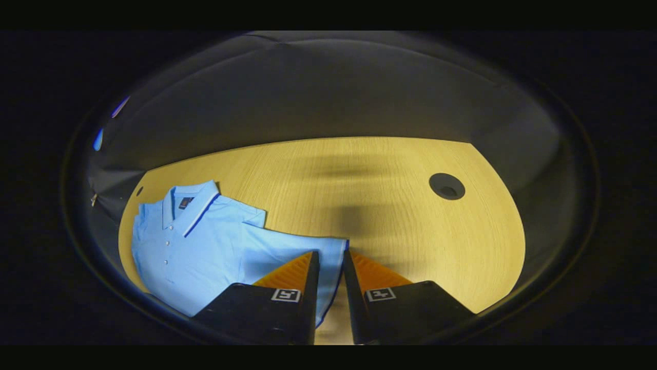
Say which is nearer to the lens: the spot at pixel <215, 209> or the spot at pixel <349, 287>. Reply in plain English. Between the spot at pixel <215, 209> and the spot at pixel <349, 287>, the one closer to the camera is the spot at pixel <349, 287>.
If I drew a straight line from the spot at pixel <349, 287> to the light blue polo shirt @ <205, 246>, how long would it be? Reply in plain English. The real-world distance between the spot at pixel <349, 287> and the light blue polo shirt @ <205, 246> is approximately 19.6 cm.
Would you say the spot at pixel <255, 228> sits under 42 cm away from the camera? Yes.
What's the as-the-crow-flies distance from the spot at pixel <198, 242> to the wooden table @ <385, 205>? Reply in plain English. Measured in 3D, the distance from the spot at pixel <198, 242> to the wooden table @ <385, 205> is 26.4 cm.
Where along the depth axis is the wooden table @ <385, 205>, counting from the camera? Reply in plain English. Relative to the camera, the wooden table @ <385, 205> sits at a depth of 19.4 cm.
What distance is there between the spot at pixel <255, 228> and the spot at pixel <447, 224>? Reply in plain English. Between the spot at pixel <255, 228> and the spot at pixel <447, 224>, the distance is 24.0 cm.
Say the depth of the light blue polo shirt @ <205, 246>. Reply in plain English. The range from the camera to the light blue polo shirt @ <205, 246> is 16.3 cm.
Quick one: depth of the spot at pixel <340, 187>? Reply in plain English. Measured from the camera, the spot at pixel <340, 187> is 21.8 cm away.
